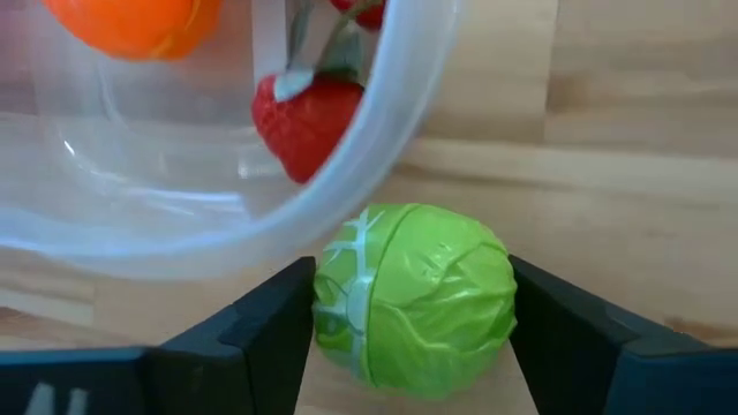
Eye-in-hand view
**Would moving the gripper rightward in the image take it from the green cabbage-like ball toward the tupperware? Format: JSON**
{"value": "no"}

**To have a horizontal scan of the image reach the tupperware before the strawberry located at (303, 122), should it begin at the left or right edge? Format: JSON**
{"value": "left"}

